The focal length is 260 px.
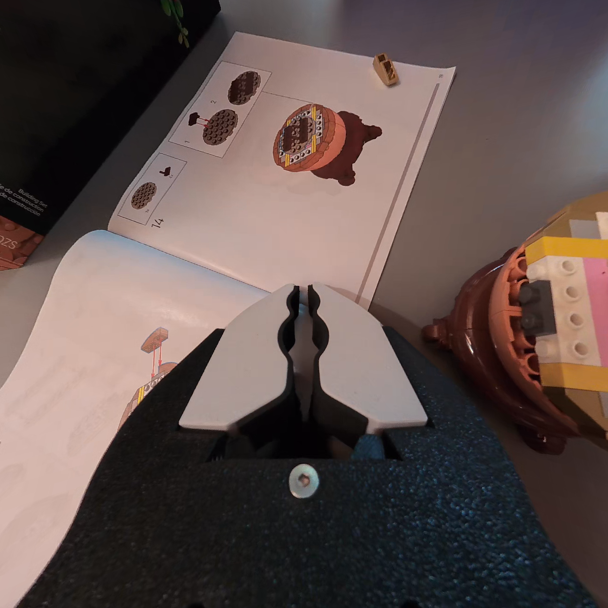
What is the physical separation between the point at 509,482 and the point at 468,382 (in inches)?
3.34

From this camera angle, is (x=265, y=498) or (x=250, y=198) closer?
(x=265, y=498)

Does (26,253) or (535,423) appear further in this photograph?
(26,253)

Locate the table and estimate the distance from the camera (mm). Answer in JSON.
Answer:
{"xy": [493, 82], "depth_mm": 175}

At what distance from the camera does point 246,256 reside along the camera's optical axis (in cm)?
15.7

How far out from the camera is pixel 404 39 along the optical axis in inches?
7.60

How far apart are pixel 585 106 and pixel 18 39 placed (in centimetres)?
32.6

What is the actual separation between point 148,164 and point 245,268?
4.42 inches

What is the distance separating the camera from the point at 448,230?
0.492 ft

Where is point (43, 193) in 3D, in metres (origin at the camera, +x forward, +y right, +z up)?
(0.163, -0.166, 0.070)

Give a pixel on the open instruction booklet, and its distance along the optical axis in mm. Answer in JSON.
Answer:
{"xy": [296, 204], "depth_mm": 164}

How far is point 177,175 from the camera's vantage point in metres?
0.178

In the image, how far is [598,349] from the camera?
69 millimetres

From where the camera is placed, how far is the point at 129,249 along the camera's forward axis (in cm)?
15.8

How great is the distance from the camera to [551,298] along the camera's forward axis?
0.074m

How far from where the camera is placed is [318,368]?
79mm

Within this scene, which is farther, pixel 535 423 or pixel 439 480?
pixel 535 423

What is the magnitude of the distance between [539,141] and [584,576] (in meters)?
0.222

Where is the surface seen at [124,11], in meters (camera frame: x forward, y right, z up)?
(0.160, -0.113, 0.184)

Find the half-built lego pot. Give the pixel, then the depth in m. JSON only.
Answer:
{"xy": [539, 329], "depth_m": 0.074}
